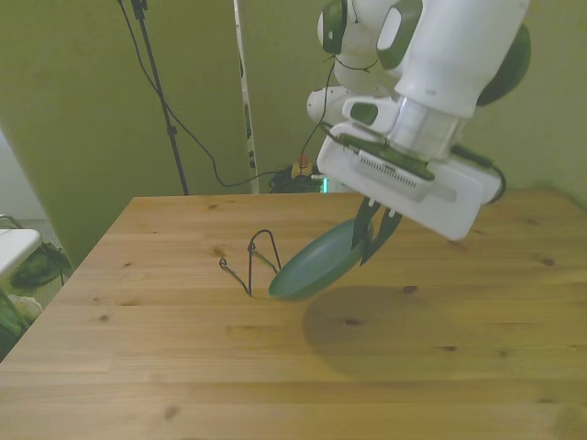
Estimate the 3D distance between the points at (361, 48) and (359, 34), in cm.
3.2
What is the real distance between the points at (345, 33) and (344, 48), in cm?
3.4
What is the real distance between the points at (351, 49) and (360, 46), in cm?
2.2
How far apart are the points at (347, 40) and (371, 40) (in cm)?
4.9
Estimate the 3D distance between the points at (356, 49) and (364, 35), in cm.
3.6
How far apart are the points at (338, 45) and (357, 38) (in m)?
0.040
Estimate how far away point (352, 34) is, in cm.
73.4
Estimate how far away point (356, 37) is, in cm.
73.7
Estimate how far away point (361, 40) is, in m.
0.742
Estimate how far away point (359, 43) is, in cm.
74.8
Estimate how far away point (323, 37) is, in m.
0.760
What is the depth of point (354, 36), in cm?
73.6
